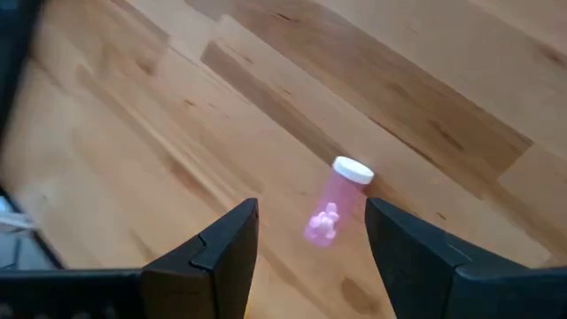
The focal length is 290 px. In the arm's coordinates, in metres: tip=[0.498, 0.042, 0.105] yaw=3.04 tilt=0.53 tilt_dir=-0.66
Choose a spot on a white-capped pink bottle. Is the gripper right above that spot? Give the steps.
White-capped pink bottle: pixel (335, 203)
Spot straight below the gripper: (366, 177)
Gap right in the picture: about -0.025 m
Gap up in the picture: about -0.023 m
Picture right, in the arm's axes = (cos(yaw), sin(yaw)) = (cos(3.04), sin(3.04)) = (-0.995, 0.101)
Picture up, in the arm's axes = (-sin(yaw), cos(yaw)) = (-0.101, -0.995)
Move = gap right * picture right + gap up * picture up = -0.025 * (-0.995, 0.101) + (-0.023) * (-0.101, -0.995) = (0.027, 0.020) m
Target = tip + move = (0.498, 0.042) + (0.027, 0.020) = (0.525, 0.062) m
Length of the move = sqrt(0.027^2 + 0.020^2) = 0.034 m
Lined up (within 0.02 m)? 0.034 >= 0.02, so no
